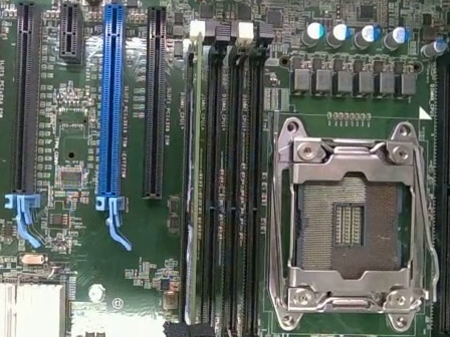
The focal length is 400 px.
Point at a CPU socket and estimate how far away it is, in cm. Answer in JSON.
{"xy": [352, 245], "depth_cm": 19.3}
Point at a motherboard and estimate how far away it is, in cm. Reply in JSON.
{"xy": [131, 138], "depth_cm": 19.4}
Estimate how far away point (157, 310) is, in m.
0.192
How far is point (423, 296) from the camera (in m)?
0.191
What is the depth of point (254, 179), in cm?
19.3
